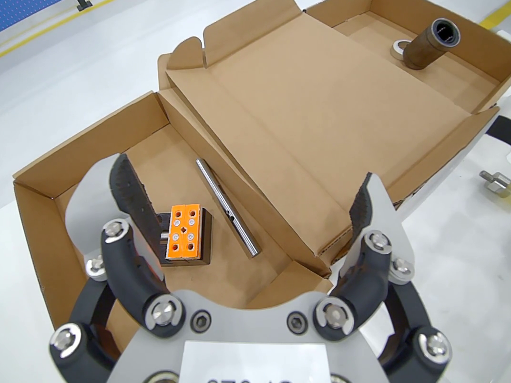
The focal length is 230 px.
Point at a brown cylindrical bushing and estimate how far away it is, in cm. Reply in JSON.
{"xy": [432, 42], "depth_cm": 33.8}
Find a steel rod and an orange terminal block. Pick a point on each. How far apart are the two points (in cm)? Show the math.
Steel rod: pixel (227, 207), depth ≈ 28.7 cm
Orange terminal block: pixel (183, 232), depth ≈ 23.7 cm
Gap in the image plane ≈ 4.4 cm
Depth gap = 28.7 − 23.7 = 5.0 cm
Straight-line distance = √(gap in the image plane² + depth gap²) = √(4.4² + 5.0²) = 6.7 cm
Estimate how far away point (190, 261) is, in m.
0.240
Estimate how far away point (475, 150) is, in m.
0.308
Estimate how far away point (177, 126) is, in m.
0.350
